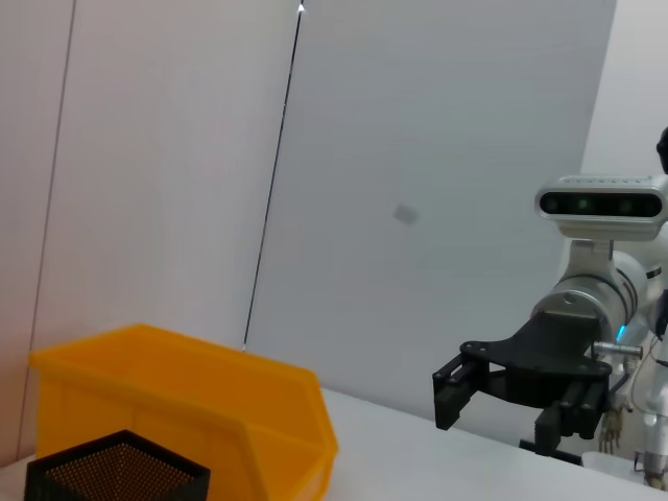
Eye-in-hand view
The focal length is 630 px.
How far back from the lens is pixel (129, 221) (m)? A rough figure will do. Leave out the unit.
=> 0.64
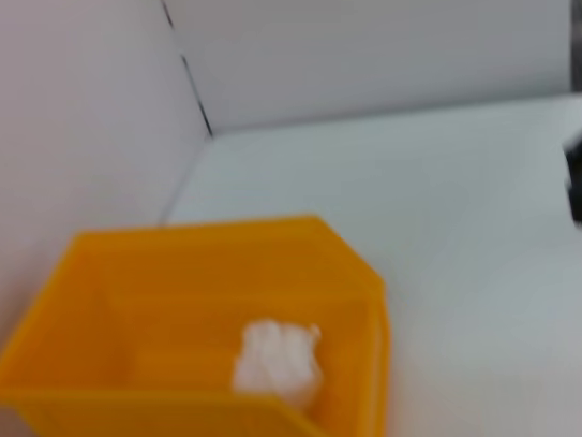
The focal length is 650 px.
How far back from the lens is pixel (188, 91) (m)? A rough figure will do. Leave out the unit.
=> 0.74
